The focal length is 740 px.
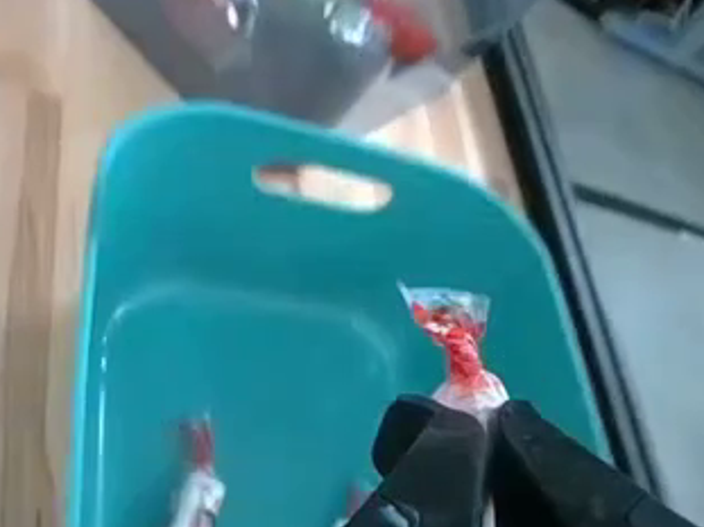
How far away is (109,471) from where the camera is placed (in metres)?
0.22

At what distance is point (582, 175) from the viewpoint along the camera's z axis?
2030 mm

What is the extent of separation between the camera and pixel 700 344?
75.05 inches

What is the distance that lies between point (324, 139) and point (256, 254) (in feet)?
0.17

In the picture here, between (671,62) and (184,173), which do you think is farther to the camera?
(671,62)

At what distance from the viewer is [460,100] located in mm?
415

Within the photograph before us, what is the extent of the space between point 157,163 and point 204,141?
0.56 inches

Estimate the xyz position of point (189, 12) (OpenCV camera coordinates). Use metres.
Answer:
(-0.059, -0.093, 0.287)

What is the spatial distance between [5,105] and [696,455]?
1.76 m

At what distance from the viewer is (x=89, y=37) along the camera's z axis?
309 mm

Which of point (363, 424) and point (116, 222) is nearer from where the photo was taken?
point (116, 222)

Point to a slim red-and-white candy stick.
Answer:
(451, 347)

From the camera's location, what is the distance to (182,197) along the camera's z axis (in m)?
0.22

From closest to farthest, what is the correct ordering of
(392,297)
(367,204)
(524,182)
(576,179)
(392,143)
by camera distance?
(367,204) → (392,297) → (392,143) → (524,182) → (576,179)

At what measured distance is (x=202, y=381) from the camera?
0.814 ft

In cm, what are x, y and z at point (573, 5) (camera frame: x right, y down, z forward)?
(77.1, -89.1, 253.8)

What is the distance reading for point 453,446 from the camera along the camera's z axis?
86 mm

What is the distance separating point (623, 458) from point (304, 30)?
222 mm
